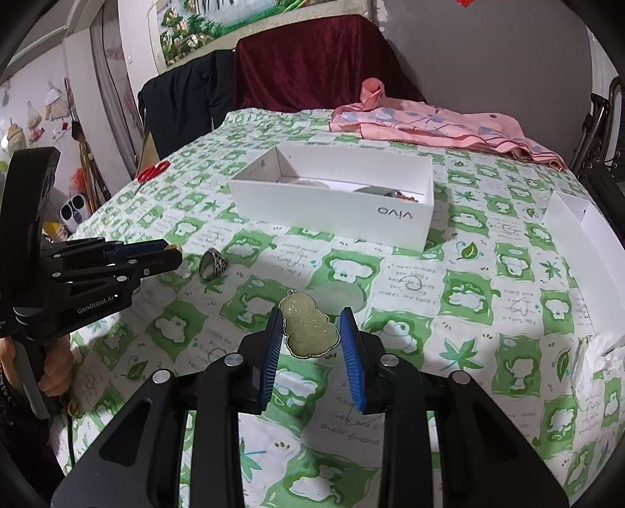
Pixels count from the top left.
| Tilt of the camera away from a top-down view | 45° |
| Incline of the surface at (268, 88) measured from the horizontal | 84° |
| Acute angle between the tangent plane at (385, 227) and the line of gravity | 1° |
